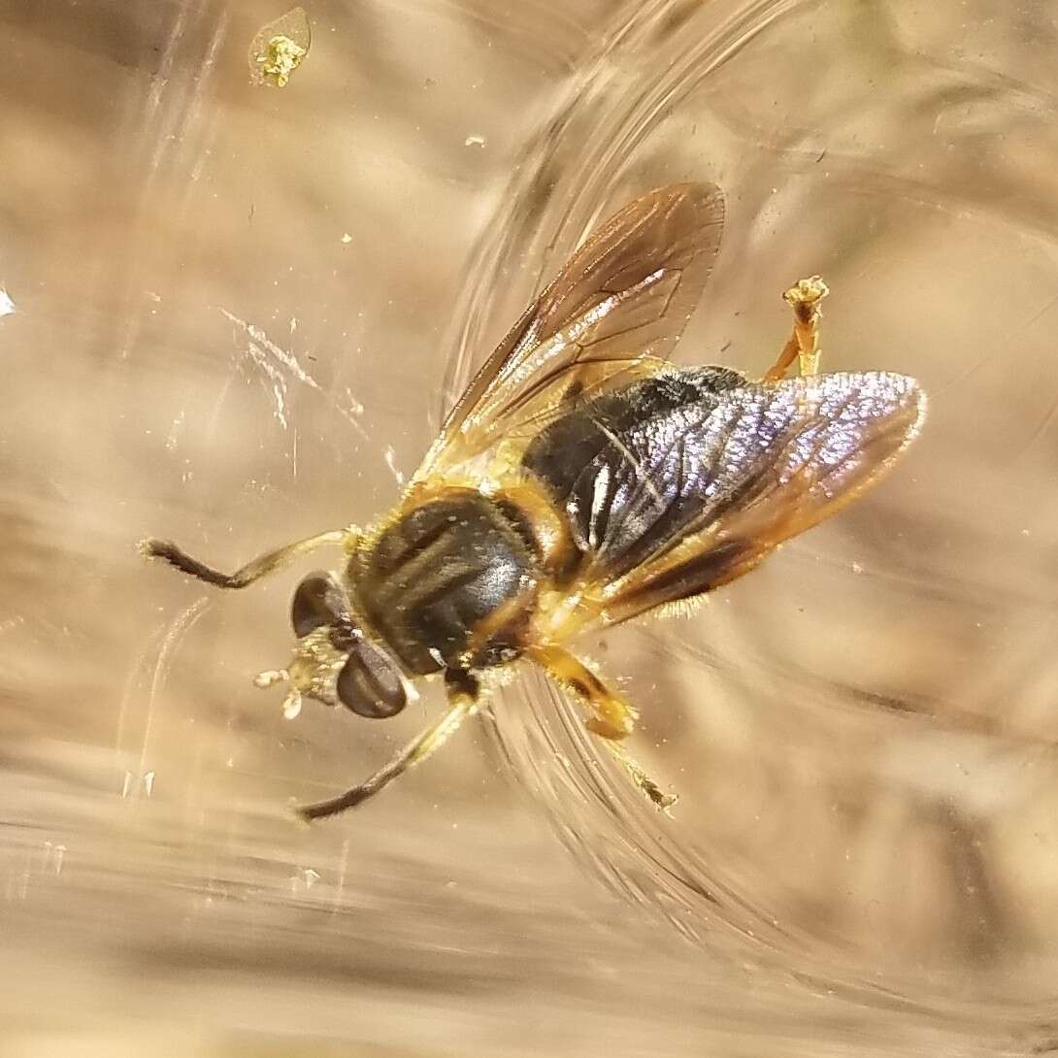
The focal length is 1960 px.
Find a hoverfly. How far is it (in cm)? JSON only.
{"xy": [580, 490], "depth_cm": 3.7}
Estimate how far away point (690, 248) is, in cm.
3.9
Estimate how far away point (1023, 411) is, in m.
0.05
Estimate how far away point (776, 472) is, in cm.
3.5
